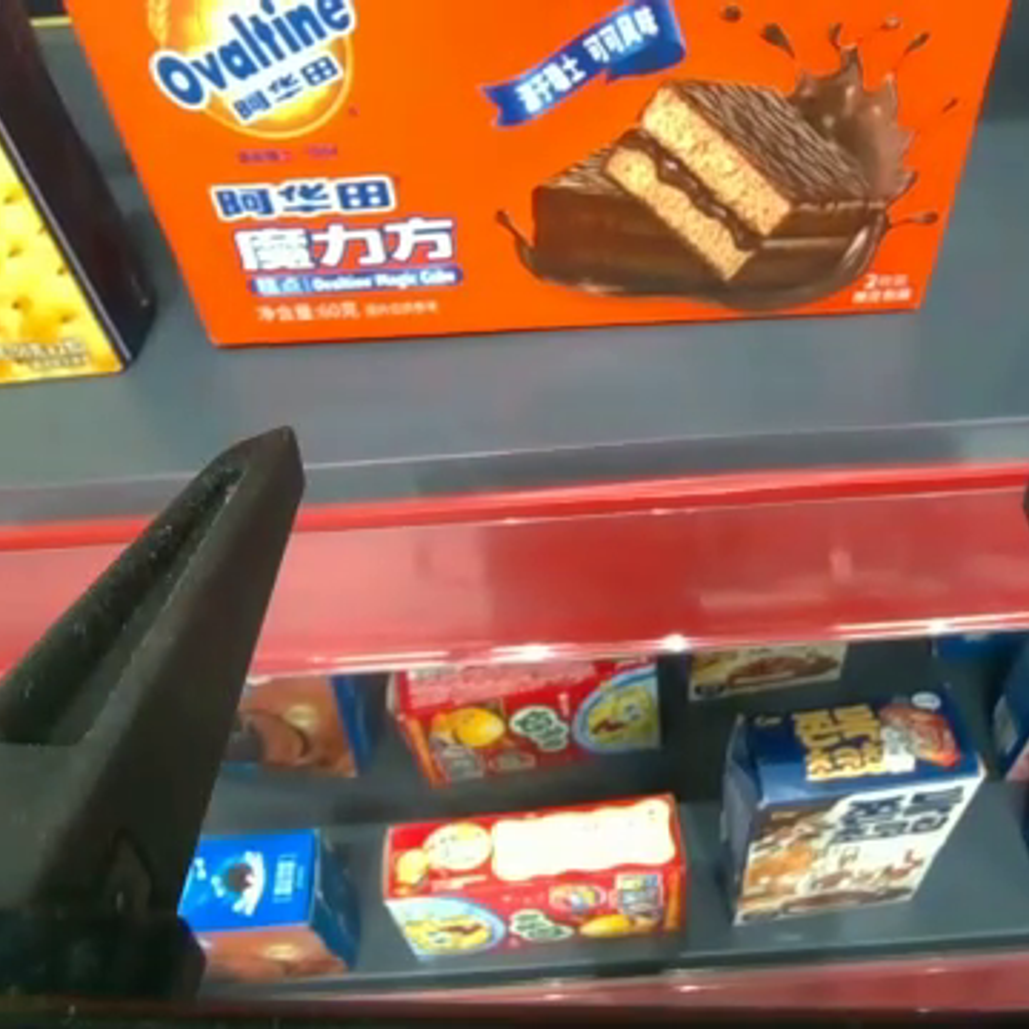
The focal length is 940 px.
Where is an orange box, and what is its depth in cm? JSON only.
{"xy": [564, 158], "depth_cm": 19.9}
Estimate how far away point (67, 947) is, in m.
0.069
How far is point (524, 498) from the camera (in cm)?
20.2
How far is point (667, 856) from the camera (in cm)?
46.4
